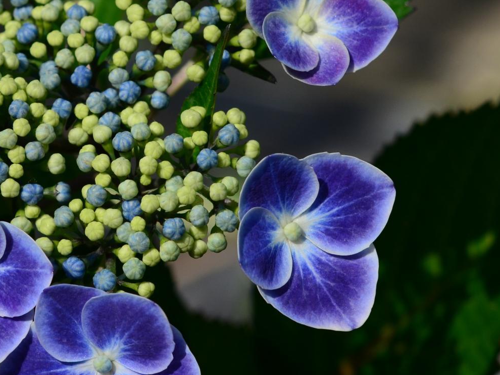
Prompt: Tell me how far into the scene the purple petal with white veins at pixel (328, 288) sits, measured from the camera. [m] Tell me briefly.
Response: Approximately 0.257m.

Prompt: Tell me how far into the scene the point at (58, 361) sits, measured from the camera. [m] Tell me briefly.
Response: Approximately 0.253m.

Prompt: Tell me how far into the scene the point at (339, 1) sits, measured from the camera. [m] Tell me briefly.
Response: Approximately 0.265m.

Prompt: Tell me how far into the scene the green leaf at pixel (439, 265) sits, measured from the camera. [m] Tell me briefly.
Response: Approximately 0.310m.

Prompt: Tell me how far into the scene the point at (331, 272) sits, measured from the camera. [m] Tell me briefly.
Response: Approximately 0.258m.

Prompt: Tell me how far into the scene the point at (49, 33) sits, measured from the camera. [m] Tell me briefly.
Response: Approximately 0.266m.

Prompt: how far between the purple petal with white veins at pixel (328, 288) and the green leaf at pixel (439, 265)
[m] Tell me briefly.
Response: Looks like 0.063m.

